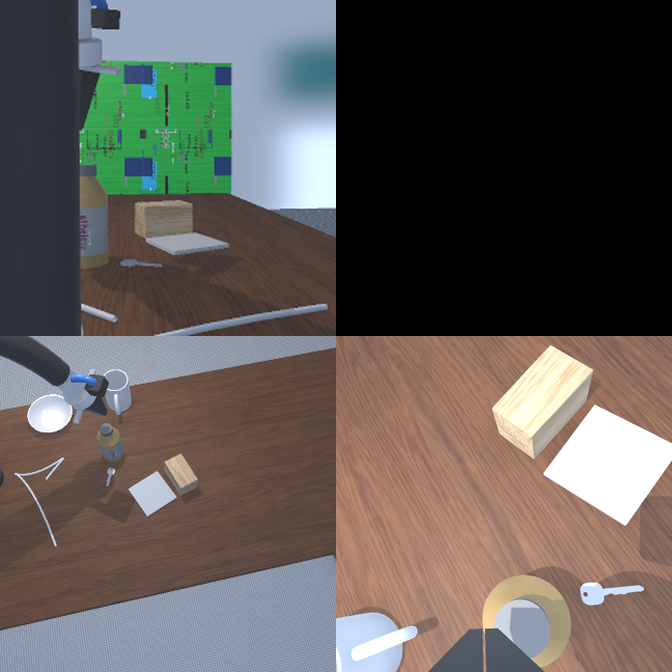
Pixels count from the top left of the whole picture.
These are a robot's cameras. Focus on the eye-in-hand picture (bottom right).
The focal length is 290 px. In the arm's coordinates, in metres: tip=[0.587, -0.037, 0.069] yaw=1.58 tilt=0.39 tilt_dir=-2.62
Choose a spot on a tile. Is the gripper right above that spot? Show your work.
Tile: pixel (611, 463)
Going straight down, the gripper lands at: (499, 624)
Offset right in the image ≈ 0.098 m
Offset up in the image ≈ 0.132 m
Image right, in the arm's axes = (cos(yaw), sin(yaw)) = (cos(1.58), sin(1.58)) = (-0.009, 1.000)
Image up, in the arm's axes = (-sin(yaw), cos(yaw)) = (-1.000, -0.009)
Move = offset right · image right + offset up · image up = 0.098 · (-0.009, 1.000) + 0.132 · (-1.000, -0.009) = (-0.133, 0.097) m
New position = tip + move = (0.587, -0.037) + (-0.133, 0.097) = (0.454, 0.060) m
Length of the move = √((-0.133)² + 0.097²) = 0.165 m
Lined up (within 0.02 m)? 0.165 ≥ 0.02, so no
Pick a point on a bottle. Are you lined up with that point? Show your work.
Bottle: pixel (530, 616)
Going straight down, the gripper lands at: (499, 624)
Offset right in the image ≈ 0.016 m
Offset up in the image ≈ 0.004 m
Image right, in the arm's axes = (cos(yaw), sin(yaw)) = (cos(1.58), sin(1.58)) = (-0.009, 1.000)
Image up, in the arm's axes = (-sin(yaw), cos(yaw)) = (-1.000, -0.009)
Move = offset right · image right + offset up · image up = 0.016 · (-0.009, 1.000) + 0.004 · (-1.000, -0.009) = (-0.004, 0.016) m
New position = tip + move = (0.587, -0.037) + (-0.004, 0.016) = (0.583, -0.021) m
Length of the move = √((-0.004)² + 0.016²) = 0.016 m
Lined up (within 0.02 m)? 0.016 < 0.02, so yes
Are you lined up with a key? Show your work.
Key: pixel (599, 592)
Going straight down, the gripper lands at: (499, 624)
Offset right in the image ≈ 0.073 m
Offset up in the image ≈ 0.012 m
Image right, in the arm's axes = (cos(yaw), sin(yaw)) = (cos(1.58), sin(1.58)) = (-0.009, 1.000)
Image up, in the arm's axes = (-sin(yaw), cos(yaw)) = (-1.000, -0.009)
Move = offset right · image right + offset up · image up = 0.073 · (-0.009, 1.000) + 0.012 · (-1.000, -0.009) = (-0.013, 0.073) m
New position = tip + move = (0.587, -0.037) + (-0.013, 0.073) = (0.574, 0.036) m
Length of the move = √((-0.013)² + 0.073²) = 0.074 m
Lined up (within 0.02 m)? 0.074 ≥ 0.02, so no
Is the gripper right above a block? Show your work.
Block: pixel (542, 401)
Going straight down, the gripper lands at: (499, 624)
Offset right in the image ≈ 0.036 m
Offset up in the image ≈ 0.181 m
Image right, in the arm's axes = (cos(yaw), sin(yaw)) = (cos(1.58), sin(1.58)) = (-0.009, 1.000)
Image up, in the arm's axes = (-sin(yaw), cos(yaw)) = (-1.000, -0.009)
Move = offset right · image right + offset up · image up = 0.036 · (-0.009, 1.000) + 0.181 · (-1.000, -0.009) = (-0.181, 0.034) m
New position = tip + move = (0.587, -0.037) + (-0.181, 0.034) = (0.406, -0.003) m
Length of the move = √((-0.181)² + 0.034²) = 0.184 m
Lined up (within 0.02 m)? 0.184 ≥ 0.02, so no
